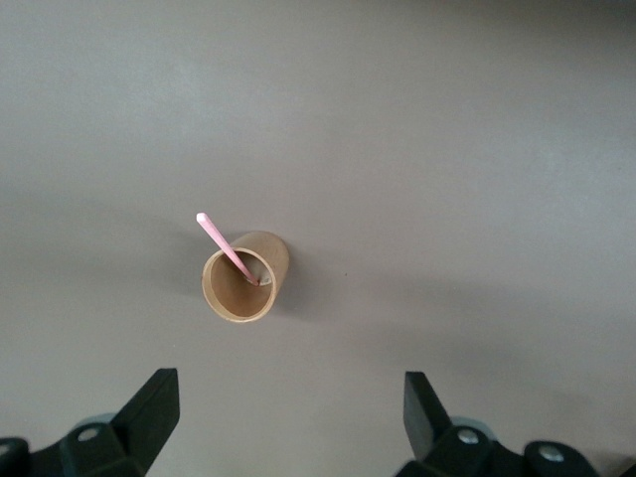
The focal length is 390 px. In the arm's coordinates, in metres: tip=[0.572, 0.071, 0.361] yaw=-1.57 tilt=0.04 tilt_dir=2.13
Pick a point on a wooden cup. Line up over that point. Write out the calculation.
Wooden cup: pixel (239, 302)
Spot straight below the gripper: (319, 247)
Gap right in the picture ~ -0.092 m
Gap up in the picture ~ -0.053 m
Picture right, in the arm's axes = (cos(yaw), sin(yaw)) = (cos(-1.57), sin(-1.57)) = (0.001, -1.000)
Picture up, in the arm's axes = (-sin(yaw), cos(yaw)) = (1.000, 0.001)
Move = gap right * picture right + gap up * picture up = -0.092 * (0.001, -1.000) + (-0.053) * (1.000, 0.001) = (-0.053, 0.092) m
New position = tip + move = (0.572, 0.071) + (-0.053, 0.092) = (0.519, 0.163) m
Length of the move = sqrt((-0.053)**2 + 0.092**2) = 0.106 m
Lined up before moving (within 0.02 m)? 0.106 >= 0.02, so no
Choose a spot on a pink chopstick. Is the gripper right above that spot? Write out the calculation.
Pink chopstick: pixel (204, 221)
Spot straight below the gripper: (319, 247)
Gap right in the picture ~ -0.089 m
Gap up in the picture ~ 0.054 m
Picture right, in the arm's axes = (cos(yaw), sin(yaw)) = (cos(-1.57), sin(-1.57)) = (0.001, -1.000)
Picture up, in the arm's axes = (-sin(yaw), cos(yaw)) = (1.000, 0.001)
Move = gap right * picture right + gap up * picture up = -0.089 * (0.001, -1.000) + 0.054 * (1.000, 0.001) = (0.054, 0.089) m
New position = tip + move = (0.572, 0.071) + (0.054, 0.089) = (0.626, 0.160) m
Length of the move = sqrt(0.054**2 + 0.089**2) = 0.104 m
Lined up (within 0.02 m)? 0.104 >= 0.02, so no
